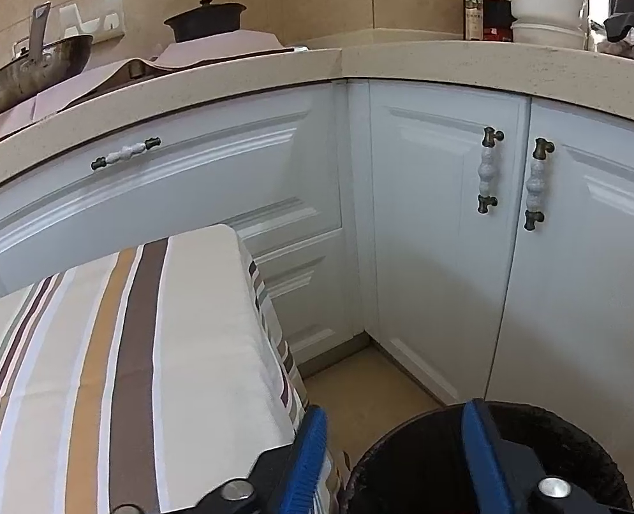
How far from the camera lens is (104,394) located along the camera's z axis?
21.0 centimetres

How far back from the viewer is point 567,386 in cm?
44.7

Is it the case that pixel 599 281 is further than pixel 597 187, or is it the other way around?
pixel 599 281

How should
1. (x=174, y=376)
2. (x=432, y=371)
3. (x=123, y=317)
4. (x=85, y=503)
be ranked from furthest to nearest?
(x=432, y=371) → (x=123, y=317) → (x=174, y=376) → (x=85, y=503)

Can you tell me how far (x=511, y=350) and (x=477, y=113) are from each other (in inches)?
14.27

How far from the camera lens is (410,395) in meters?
0.881

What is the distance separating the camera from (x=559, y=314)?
17.24 inches

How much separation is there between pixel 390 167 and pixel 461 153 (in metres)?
0.176

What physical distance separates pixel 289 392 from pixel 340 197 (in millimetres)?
577

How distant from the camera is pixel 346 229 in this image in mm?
849

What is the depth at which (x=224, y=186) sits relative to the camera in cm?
68.1

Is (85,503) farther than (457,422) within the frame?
No

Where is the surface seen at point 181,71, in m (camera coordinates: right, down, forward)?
(-0.241, -0.319, 0.588)

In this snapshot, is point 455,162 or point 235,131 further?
point 235,131

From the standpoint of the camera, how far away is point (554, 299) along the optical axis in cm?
44.0

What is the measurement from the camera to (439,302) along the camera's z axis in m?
0.675

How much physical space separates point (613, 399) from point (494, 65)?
17.85 inches

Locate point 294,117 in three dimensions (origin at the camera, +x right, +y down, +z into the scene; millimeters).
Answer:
(-48, -256, 688)

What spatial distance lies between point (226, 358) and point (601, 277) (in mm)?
410

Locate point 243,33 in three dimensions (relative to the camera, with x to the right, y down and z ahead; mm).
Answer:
(-180, -492, 751)

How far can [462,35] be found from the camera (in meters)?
0.832

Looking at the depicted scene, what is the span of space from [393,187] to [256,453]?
0.590 meters

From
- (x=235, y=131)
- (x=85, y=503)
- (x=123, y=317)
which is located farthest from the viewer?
(x=235, y=131)
